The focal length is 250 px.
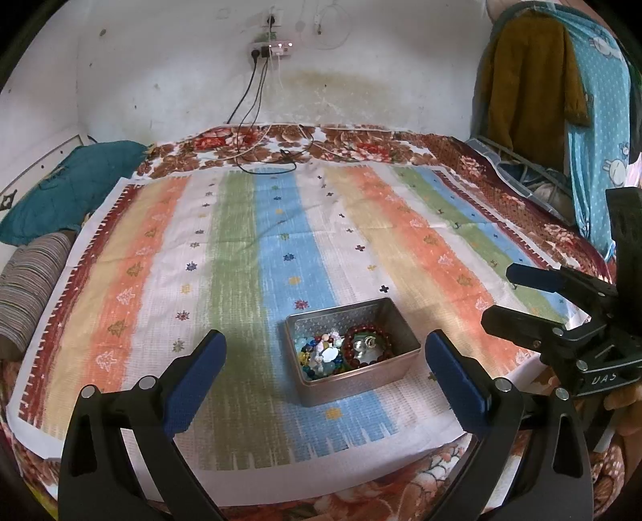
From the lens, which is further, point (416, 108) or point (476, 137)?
point (476, 137)

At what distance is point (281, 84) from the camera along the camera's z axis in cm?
83.7

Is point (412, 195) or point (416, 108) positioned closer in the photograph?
point (412, 195)

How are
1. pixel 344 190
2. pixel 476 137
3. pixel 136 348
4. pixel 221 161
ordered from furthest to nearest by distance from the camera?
pixel 476 137
pixel 221 161
pixel 344 190
pixel 136 348

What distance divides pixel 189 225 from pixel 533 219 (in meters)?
1.198

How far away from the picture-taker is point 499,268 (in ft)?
1.620

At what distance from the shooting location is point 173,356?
274 mm

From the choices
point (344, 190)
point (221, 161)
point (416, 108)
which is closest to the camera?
point (344, 190)

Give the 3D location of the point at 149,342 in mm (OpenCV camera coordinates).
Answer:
(-257, 114, 282)

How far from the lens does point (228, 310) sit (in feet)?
1.149

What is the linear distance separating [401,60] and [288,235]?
1061 millimetres

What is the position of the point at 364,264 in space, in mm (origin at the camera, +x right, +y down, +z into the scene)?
(73, -1, 460)

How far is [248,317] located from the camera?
0.347m

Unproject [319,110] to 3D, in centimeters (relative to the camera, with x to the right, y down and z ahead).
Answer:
(-2.7, -69.9, 95.9)

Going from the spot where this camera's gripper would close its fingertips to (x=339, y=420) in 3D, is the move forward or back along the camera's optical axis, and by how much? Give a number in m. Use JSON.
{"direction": "forward", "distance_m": 0.112}

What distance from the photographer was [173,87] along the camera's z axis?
2.288 feet

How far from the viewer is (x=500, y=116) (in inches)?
34.11

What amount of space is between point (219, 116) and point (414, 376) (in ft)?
3.736

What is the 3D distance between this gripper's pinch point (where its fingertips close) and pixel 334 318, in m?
0.185

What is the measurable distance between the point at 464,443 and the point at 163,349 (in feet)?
1.337

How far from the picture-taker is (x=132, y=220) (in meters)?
0.505

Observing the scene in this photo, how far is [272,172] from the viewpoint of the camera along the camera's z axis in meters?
0.742

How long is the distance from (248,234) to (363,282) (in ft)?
0.845

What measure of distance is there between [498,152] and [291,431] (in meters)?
1.505

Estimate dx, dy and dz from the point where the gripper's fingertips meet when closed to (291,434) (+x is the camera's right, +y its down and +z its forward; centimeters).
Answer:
(-3.7, 15.3, 9.3)

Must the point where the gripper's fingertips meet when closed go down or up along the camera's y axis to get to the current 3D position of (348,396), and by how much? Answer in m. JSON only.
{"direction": "down", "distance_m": 0.123}

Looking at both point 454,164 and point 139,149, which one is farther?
point 454,164
